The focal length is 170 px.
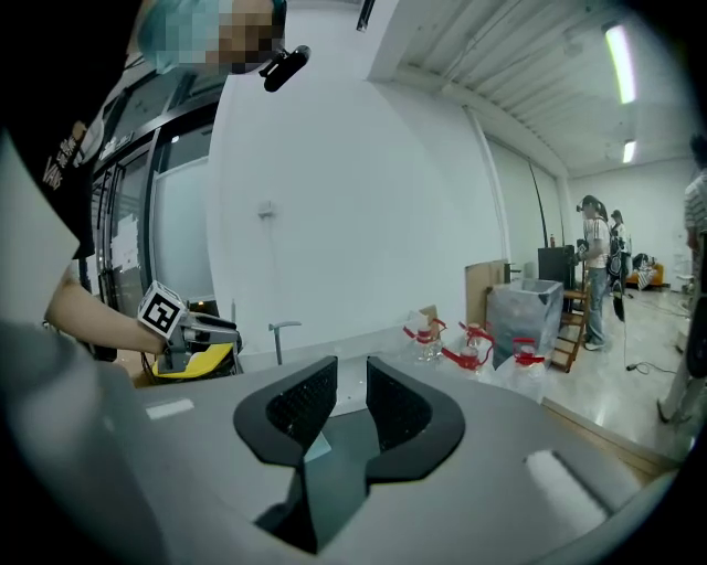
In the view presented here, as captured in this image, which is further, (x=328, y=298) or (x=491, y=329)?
(x=491, y=329)

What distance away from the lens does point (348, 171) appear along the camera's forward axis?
0.921 metres

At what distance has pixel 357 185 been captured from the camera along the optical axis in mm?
939

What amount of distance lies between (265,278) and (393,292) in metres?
0.765

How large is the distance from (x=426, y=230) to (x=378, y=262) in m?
0.422

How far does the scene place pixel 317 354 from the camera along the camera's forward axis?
756 millimetres

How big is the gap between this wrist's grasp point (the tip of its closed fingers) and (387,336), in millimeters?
778

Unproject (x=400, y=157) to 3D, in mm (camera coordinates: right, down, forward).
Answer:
(324, -828, 988)

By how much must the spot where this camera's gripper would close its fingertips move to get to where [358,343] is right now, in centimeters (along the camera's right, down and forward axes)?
(3.2, 27.8, 68.9)

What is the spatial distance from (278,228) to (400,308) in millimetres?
877

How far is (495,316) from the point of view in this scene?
1101 mm

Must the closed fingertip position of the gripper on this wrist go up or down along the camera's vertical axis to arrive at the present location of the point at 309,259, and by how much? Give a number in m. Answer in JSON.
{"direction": "up", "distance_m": 0.150}

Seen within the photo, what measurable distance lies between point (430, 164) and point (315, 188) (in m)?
0.867

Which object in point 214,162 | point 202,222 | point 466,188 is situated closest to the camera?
point 214,162

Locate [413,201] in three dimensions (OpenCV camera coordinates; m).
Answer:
(0.402, -0.507, 1.027)

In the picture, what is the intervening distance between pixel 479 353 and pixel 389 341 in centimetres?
44.6

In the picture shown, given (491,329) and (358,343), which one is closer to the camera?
(358,343)

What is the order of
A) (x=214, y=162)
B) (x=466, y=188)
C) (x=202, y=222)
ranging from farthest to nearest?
(x=466, y=188), (x=202, y=222), (x=214, y=162)

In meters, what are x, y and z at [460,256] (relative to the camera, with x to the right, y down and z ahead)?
(0.809, -0.156, 1.141)

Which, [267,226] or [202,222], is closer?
[267,226]

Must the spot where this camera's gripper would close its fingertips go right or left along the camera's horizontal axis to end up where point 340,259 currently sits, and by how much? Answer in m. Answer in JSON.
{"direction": "left", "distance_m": 0.066}

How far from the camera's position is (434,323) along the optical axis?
0.787 meters

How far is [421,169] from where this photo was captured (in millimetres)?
1028

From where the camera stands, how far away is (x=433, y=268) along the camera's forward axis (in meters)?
1.091

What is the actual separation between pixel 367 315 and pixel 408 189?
866 millimetres

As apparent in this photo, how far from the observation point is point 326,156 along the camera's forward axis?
2.901 feet

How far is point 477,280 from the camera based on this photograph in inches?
46.28
